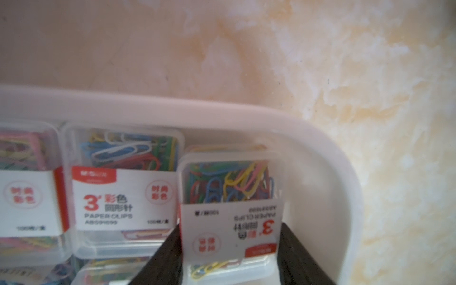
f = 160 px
Is the fingertip distance to the matt paper label located at (229, 222) shorter than 0.014 metres? Return JSON.
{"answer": false}

